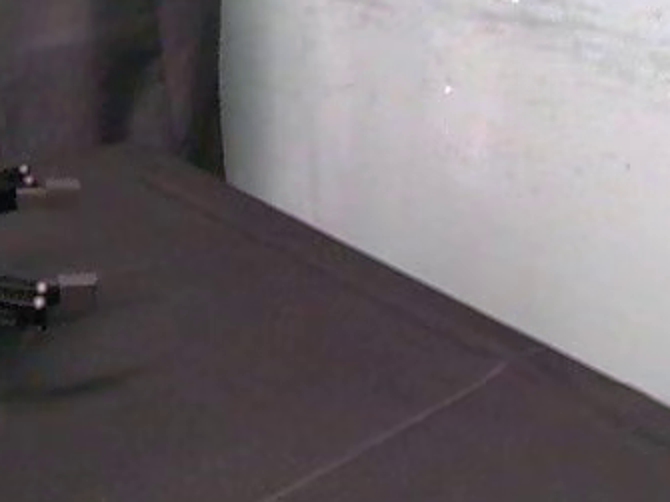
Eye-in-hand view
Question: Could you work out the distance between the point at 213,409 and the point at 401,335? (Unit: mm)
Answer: 144 mm

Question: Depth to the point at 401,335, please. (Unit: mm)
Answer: 532 mm

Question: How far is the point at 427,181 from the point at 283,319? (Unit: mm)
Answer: 465 mm

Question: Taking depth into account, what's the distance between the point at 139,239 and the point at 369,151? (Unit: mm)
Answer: 445 mm

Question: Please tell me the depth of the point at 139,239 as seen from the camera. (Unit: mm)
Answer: 669 mm

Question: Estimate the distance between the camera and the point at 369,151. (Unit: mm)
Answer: 1043 mm

